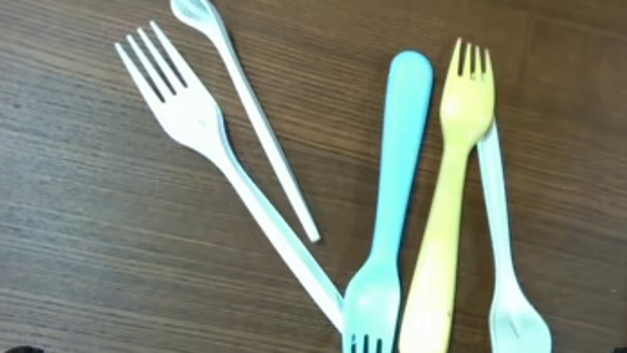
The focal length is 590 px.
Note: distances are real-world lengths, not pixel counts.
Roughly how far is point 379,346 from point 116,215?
0.430ft

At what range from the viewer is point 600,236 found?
0.913 ft

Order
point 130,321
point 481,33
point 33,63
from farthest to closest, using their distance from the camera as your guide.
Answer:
1. point 481,33
2. point 33,63
3. point 130,321

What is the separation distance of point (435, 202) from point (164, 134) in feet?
0.42

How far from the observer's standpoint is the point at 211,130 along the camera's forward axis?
27.2 centimetres

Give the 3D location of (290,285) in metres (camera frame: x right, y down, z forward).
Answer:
(-0.010, 0.049, 0.263)

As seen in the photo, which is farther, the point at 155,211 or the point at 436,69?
the point at 436,69

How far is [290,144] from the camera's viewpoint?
0.28 meters

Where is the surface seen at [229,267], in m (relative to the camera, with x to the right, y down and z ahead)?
(-0.037, 0.040, 0.263)

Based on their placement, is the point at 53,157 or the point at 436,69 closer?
the point at 53,157

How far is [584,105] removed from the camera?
0.958 ft

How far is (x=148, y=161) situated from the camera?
27.0 cm

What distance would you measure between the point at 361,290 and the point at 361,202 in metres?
0.04

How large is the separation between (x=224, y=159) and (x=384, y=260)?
0.09 metres

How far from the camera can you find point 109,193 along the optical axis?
26.6cm

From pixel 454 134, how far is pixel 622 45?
109mm

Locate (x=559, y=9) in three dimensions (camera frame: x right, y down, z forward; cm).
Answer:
(13.0, -8.8, 30.2)

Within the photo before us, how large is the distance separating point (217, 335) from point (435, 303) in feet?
0.32

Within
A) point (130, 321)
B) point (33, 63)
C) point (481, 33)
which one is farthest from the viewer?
point (481, 33)

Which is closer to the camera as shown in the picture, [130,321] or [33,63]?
[130,321]

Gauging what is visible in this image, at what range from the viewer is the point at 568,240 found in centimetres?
27.7

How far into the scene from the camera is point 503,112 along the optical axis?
28.8 cm

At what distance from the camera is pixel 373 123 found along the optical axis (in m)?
0.28
